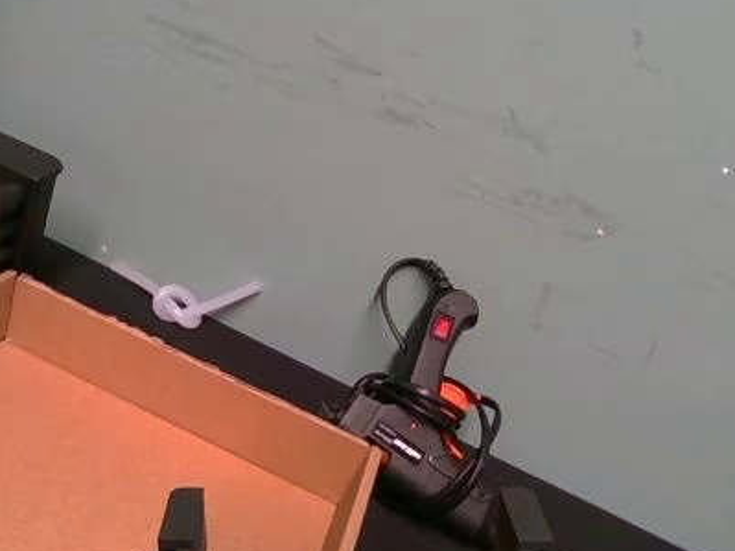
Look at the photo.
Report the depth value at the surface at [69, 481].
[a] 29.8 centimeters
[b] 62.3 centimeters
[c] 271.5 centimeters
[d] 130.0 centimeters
[a] 29.8 centimeters
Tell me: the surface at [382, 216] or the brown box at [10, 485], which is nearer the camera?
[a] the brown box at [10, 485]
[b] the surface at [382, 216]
[a] the brown box at [10, 485]
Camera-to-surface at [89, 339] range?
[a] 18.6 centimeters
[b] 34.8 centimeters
[b] 34.8 centimeters
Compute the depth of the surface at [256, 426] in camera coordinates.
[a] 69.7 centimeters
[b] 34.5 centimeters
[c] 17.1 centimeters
[b] 34.5 centimeters
